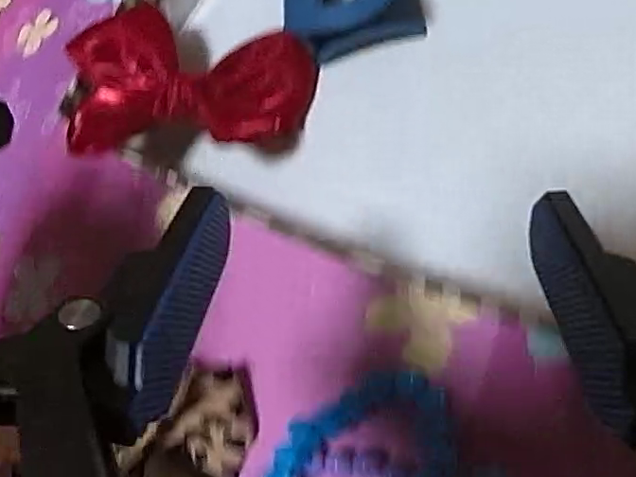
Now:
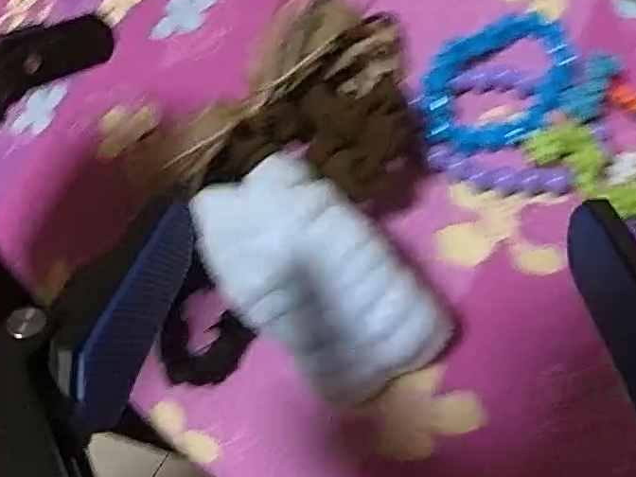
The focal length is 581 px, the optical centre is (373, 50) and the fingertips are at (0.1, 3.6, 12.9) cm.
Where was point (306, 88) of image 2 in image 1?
[146, 462]
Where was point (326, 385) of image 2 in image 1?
out of view
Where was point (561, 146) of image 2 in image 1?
out of view
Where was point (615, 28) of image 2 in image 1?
[523, 383]
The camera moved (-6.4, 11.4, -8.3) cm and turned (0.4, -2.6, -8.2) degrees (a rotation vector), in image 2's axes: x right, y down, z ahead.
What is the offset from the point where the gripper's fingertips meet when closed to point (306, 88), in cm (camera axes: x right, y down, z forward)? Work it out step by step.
Same point in image 1: (146, 462)
Lens distortion: too large to triangulate
Depth by eye ≈ 23.1 cm
Right of the camera = (x - centre x) × depth / focal length = (306 - 373) × 23.1 / 581 = -2.7 cm
Down from the camera = (y - centre y) × depth / focal length = (88 - 50) × 23.1 / 581 = 1.5 cm
From the fingertips = (right, down, depth) - fingertips = (-2.7, 1.5, 23.1) - (0.1, 3.6, 12.9) = (-2.8, -2.1, 10.2) cm
Between the fingers? no
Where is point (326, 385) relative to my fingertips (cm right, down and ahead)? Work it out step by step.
Same point in image 1: out of view, so can't triangulate
Depth by eye ≈ 15.4 cm
Right of the camera ≈ -1.4 cm
Down from the camera ≈ 10.1 cm
From the fingertips = (right, down, depth) - fingertips = (-1.4, 10.1, 15.4) - (0.1, 3.6, 12.9) = (-1.5, 6.5, 2.5) cm
Between the fingers? no
